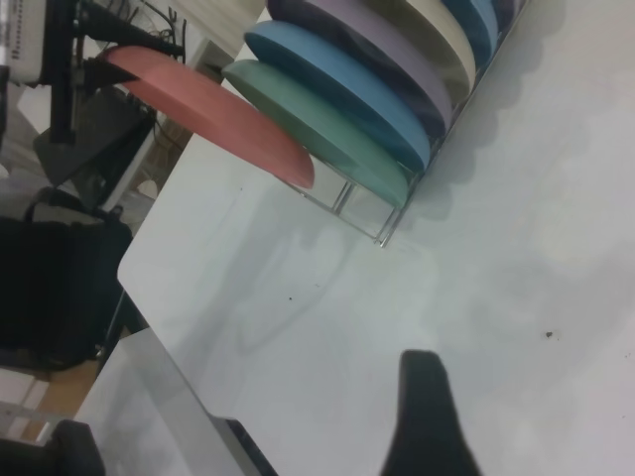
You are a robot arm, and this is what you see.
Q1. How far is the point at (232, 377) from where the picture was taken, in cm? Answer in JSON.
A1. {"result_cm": 66.2}

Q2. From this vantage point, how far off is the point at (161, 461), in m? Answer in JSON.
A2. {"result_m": 1.287}

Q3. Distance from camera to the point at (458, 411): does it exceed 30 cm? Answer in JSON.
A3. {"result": true}

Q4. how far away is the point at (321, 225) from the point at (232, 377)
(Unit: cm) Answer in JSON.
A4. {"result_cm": 19.3}

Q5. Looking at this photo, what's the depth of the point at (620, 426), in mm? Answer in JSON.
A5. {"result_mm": 377}

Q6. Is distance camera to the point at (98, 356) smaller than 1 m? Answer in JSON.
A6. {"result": false}

